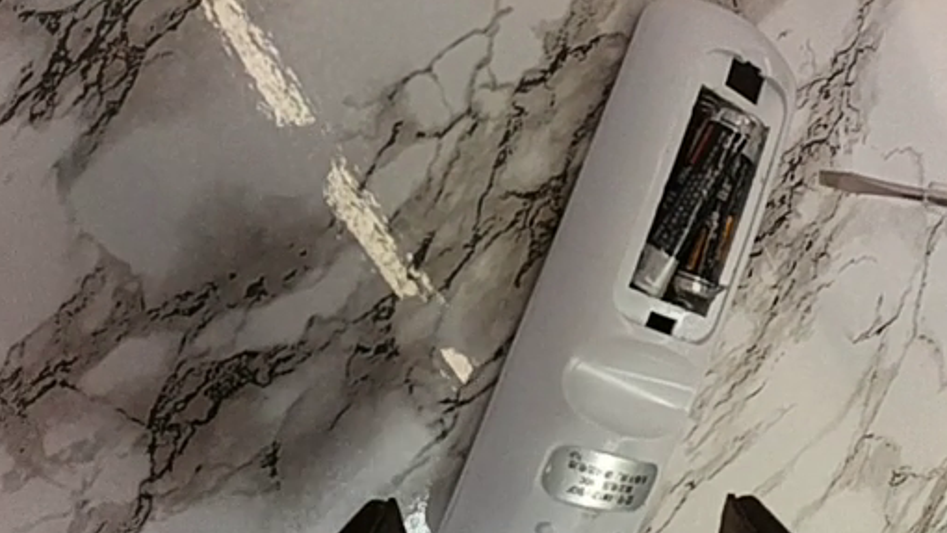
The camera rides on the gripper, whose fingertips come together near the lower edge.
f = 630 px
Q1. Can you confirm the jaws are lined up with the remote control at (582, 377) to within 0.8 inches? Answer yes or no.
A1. yes

